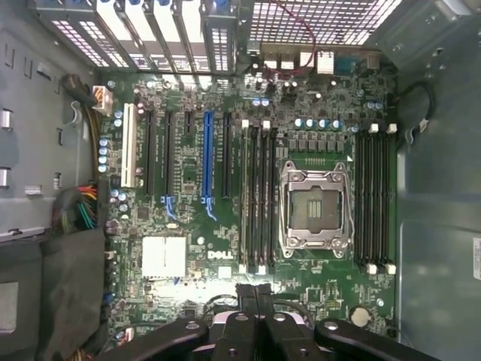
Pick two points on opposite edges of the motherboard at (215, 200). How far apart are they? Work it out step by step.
Physical span ≈ 30.3 cm
Endpoints: (110, 200), (394, 200)
Span in the image = 394 − 110 = 284 px
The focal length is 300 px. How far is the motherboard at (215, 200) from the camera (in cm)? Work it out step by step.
Distance = focal length × physical span ÷ span in the image = 300 × 30.3 ÷ 284 = 32.0 cm
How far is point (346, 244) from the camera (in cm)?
31.6
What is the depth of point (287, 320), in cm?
9.9
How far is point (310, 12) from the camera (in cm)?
23.8
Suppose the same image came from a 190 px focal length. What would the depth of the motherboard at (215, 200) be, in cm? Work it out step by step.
Distance = focal length × physical span ÷ span in the image = 190 × 30.3 ÷ 284 = 20.3 cm
